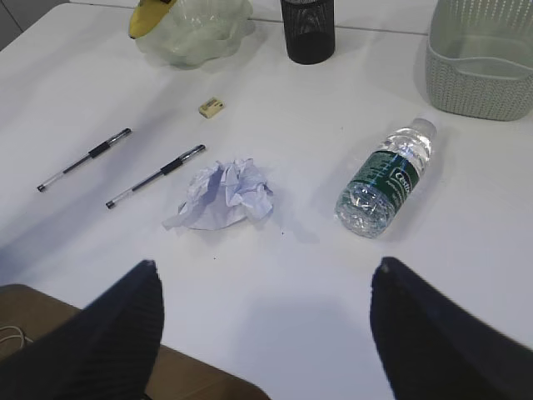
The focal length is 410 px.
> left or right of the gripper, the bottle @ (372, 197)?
Right
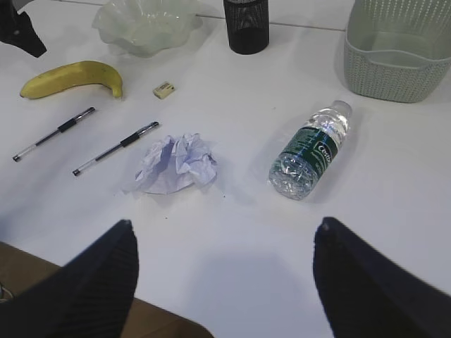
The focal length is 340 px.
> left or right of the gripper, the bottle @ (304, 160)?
Right
